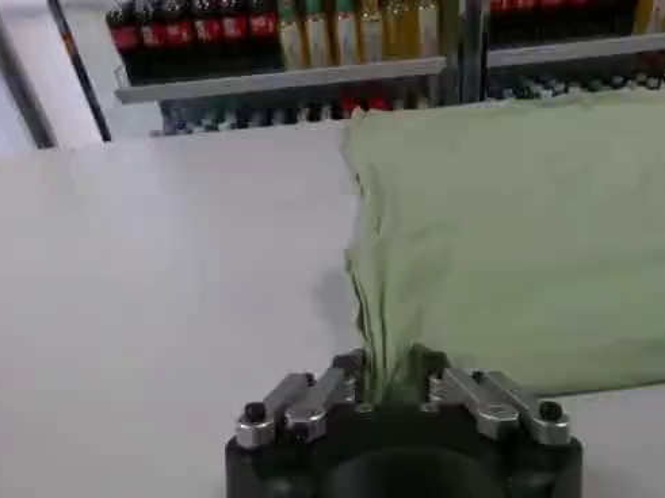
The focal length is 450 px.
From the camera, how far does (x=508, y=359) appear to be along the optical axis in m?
0.23

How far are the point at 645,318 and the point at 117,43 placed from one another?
4.329ft

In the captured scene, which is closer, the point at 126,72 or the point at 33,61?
the point at 126,72

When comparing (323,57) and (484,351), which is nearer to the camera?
(484,351)

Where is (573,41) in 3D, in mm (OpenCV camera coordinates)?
(648, -558, 1159)

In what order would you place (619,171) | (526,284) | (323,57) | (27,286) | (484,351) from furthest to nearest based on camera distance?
(323,57) → (619,171) → (27,286) → (526,284) → (484,351)

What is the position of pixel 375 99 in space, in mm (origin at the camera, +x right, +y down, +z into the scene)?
(130, -443, 1324)

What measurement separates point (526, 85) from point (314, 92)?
658 millimetres

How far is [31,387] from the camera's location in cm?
25.1

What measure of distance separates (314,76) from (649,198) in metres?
1.00

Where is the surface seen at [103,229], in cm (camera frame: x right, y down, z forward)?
(-19.8, -1.7, 40.0)

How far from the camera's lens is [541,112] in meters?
0.53

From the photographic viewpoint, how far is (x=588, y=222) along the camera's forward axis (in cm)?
31.9

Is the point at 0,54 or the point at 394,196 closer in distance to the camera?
the point at 394,196

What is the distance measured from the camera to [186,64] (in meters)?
1.22

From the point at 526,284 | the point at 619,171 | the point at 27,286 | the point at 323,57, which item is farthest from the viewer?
the point at 323,57

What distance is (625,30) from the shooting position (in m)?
1.19

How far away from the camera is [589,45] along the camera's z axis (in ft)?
3.78

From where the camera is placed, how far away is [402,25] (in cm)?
117.0

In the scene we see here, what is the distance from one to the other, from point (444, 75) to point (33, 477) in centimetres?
124.9

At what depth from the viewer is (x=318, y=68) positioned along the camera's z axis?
121.1cm

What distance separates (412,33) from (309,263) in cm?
106.2

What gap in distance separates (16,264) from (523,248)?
0.39 metres
